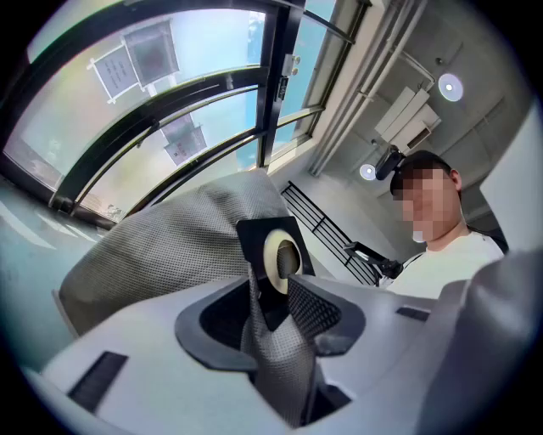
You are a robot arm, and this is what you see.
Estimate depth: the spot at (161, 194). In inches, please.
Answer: I'd say 54.0in.
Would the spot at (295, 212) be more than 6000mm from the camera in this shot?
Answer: no
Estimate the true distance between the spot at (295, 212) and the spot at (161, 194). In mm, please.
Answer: Estimated: 2937mm.
